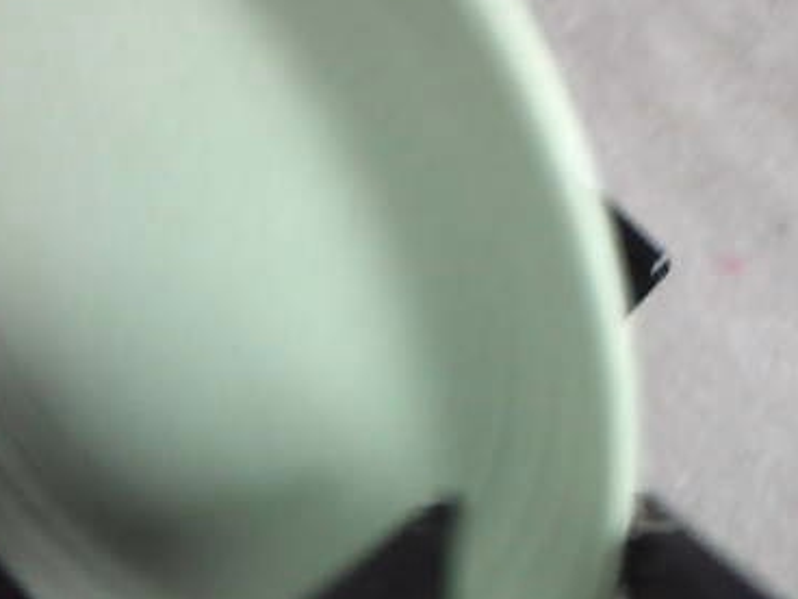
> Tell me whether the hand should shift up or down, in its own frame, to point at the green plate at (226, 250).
Up
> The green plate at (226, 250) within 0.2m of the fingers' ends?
Yes
